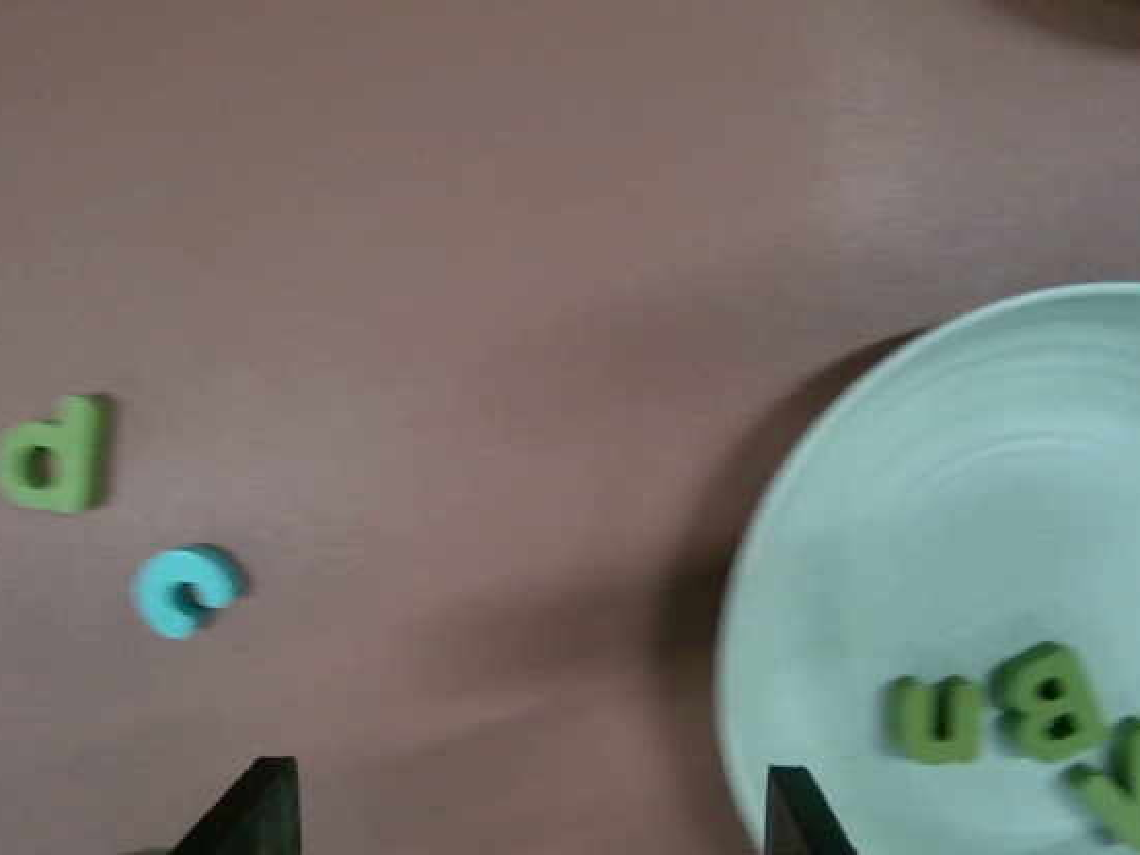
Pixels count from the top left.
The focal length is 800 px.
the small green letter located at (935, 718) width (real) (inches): 0.9
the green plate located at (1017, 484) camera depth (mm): 223
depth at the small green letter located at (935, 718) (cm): 22.9
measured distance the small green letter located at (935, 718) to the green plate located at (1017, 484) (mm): 71
